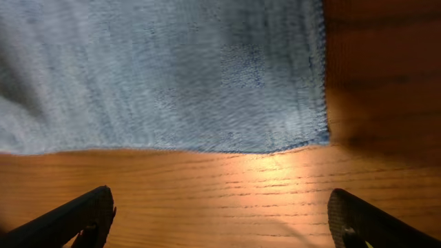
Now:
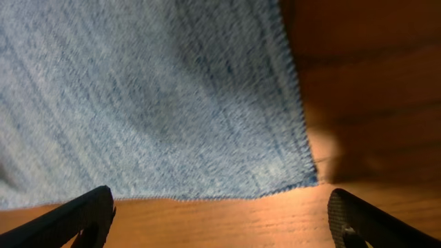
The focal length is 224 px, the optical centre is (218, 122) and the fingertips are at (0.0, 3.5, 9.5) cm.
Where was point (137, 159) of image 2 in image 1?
[161, 108]
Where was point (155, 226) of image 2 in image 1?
[164, 181]
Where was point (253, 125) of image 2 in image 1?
[279, 78]
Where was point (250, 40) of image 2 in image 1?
out of view
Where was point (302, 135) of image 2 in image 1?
[321, 94]
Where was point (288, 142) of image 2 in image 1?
[308, 98]
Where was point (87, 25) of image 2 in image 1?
out of view
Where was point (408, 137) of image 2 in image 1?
[417, 104]
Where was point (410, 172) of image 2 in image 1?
[414, 139]
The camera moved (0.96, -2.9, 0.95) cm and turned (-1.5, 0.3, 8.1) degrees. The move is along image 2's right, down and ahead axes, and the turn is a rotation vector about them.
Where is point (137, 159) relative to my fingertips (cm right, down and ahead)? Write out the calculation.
In image 1: (161, 108)
Lens distortion: small
With the camera's turn undone = (161, 108) rotated by (1.5, -0.3, -8.1) degrees = (158, 110)
Shift in y = 110 - 159 = -49 px
Pixels from centre = 110 - 122 = -12 px
Depth = (focal length × move down - pixels from centre × move ahead) / shift = (224 × (-2.9) - (-12) × 0.95) / (-49) = (-649.6 - (-11.4)) / (-49) = -638.2 / (-49) = 13.0 cm
Right of the camera = (x - centre x) × depth / focal length = (137 - 218) × 13.0 / 224 = -4.7 cm
Down from the camera = (y - centre y) × depth / focal length = (159 - 122) × 13.0 / 224 = 2.1 cm
Offset = (right, down, depth) - fingertips = (-4.7, 2.1, 13.0) - (0.0, 3.5, 9.5) = (-4.7, -1.4, 3.5) cm
Between the fingers? no
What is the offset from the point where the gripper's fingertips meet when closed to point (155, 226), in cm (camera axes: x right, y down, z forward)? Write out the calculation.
In image 1: (164, 181)
Lens distortion: small
With the camera's turn undone = (164, 181) rotated by (1.5, -0.3, -8.1) degrees = (172, 182)
Shift in y = 182 - 226 = -44 px
Pixels from centre = 182 - 122 = 60 px
Depth = (focal length × move down - pixels from centre × move ahead) / shift = (224 × (-2.9) - 60 × 0.95) / (-44) = (-649.6 - 57) / (-44) = -706.6 / (-44) = 16.1 cm
Right of the camera = (x - centre x) × depth / focal length = (155 - 218) × 16.1 / 224 = -4.5 cm
Down from the camera = (y - centre y) × depth / focal length = (226 - 122) × 16.1 / 224 = 7.5 cm
Offset = (right, down, depth) - fingertips = (-4.5, 7.5, 16.1) - (0.0, 3.5, 9.5) = (-4.5, 4.0, 6.6) cm
Between the fingers? no
